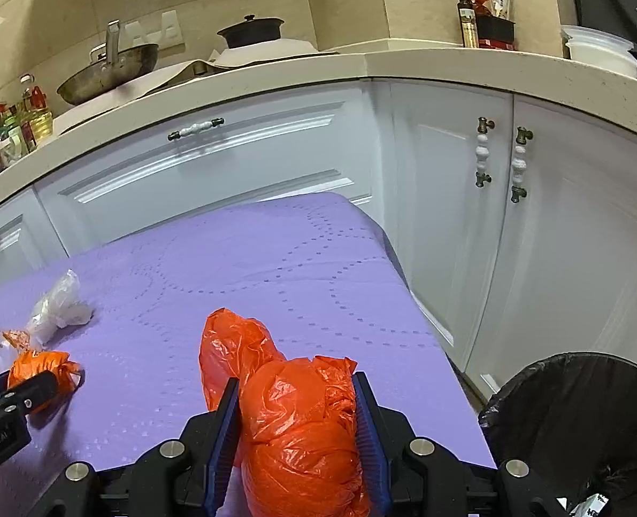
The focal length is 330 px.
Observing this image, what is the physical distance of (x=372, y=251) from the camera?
0.262 meters

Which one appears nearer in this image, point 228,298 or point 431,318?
point 228,298

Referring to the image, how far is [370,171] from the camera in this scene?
83.7cm

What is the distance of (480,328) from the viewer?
63.6 centimetres

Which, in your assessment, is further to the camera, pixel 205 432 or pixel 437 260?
pixel 437 260

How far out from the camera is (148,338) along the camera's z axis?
0.673ft

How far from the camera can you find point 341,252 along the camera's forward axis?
263mm

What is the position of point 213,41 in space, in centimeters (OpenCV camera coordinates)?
(-35.7, -81.1, 96.8)

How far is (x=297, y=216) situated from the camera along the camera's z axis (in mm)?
328

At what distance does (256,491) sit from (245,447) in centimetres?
1.5

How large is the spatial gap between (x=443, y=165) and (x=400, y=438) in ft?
2.025

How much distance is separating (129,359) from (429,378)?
0.190 meters

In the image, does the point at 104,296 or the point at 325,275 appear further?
the point at 104,296

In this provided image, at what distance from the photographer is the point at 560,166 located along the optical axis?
35.2cm

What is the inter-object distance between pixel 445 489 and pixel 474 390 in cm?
77.4

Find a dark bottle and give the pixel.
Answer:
(464, 16)

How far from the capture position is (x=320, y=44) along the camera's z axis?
3.568 ft

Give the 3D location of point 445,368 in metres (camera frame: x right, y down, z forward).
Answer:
(0.069, 0.057, 0.160)
